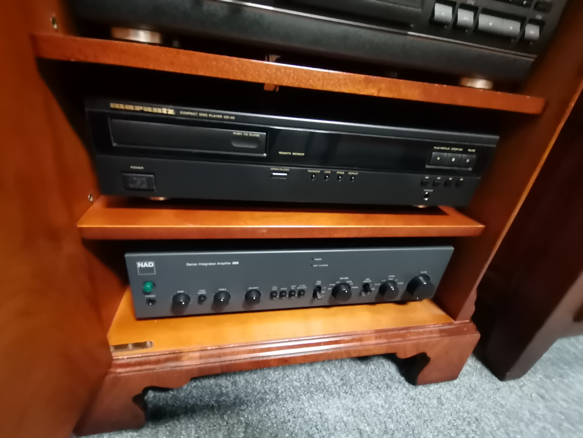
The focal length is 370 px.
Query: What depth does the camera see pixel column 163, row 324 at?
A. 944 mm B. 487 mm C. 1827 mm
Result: B
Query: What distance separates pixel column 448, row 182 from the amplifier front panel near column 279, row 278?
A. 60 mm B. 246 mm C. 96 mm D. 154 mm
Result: B
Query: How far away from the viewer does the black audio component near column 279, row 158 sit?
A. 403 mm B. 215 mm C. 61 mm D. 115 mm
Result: A
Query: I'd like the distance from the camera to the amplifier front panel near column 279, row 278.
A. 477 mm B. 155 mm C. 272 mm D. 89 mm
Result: A
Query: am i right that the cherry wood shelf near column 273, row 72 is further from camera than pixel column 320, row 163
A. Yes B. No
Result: B
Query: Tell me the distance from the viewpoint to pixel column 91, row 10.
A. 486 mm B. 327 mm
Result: B
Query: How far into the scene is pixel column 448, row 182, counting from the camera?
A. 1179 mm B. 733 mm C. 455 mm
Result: C
